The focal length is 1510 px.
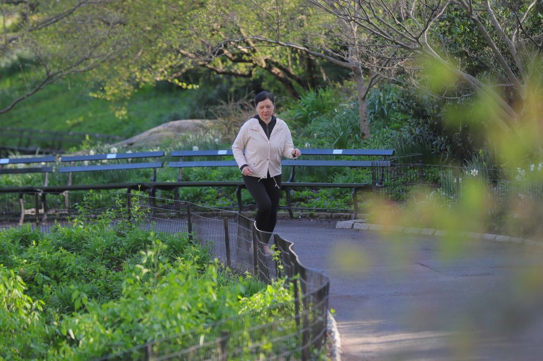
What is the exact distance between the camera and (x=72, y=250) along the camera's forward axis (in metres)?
19.8

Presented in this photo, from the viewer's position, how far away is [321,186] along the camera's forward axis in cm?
2303

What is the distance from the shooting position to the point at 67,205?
2619cm

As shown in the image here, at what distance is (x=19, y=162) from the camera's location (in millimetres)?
29422

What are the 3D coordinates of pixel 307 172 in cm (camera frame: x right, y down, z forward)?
(64, -14, 2711)

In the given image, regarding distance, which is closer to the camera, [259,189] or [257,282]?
[257,282]

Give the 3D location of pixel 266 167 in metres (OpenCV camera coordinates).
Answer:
(-0.06, -0.14, 16.53)

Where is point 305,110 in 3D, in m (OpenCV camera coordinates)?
(0.82, -1.67, 36.03)

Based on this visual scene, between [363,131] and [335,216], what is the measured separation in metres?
6.17

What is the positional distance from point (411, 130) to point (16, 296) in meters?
14.0

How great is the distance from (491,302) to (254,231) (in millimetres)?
2494

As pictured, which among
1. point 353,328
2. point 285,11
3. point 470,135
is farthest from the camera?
point 285,11

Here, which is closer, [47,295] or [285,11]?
[47,295]

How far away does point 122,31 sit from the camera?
38531 mm

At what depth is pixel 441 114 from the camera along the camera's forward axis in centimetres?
2414

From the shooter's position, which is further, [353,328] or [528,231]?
[528,231]

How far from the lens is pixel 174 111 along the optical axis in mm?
62562

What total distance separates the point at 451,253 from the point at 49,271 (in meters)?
4.66

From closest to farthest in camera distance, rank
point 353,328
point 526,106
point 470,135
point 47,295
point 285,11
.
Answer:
point 353,328
point 47,295
point 526,106
point 470,135
point 285,11

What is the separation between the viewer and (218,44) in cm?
3186

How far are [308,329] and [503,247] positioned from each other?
350 inches

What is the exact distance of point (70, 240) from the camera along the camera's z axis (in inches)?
795

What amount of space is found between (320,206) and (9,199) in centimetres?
713
